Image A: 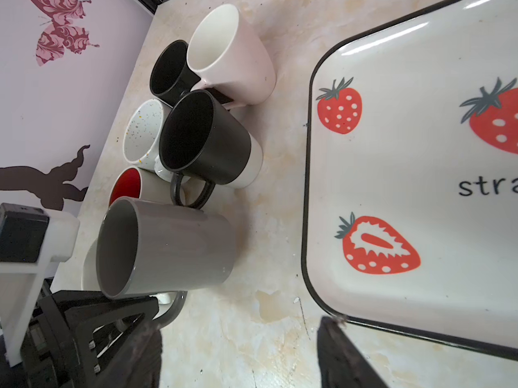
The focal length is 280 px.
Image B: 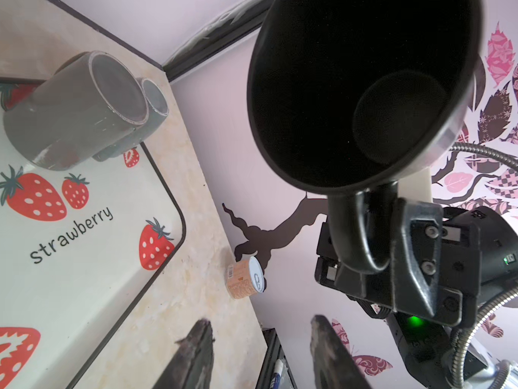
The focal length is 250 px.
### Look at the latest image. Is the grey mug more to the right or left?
Left

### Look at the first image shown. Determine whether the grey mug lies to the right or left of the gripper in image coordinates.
Left

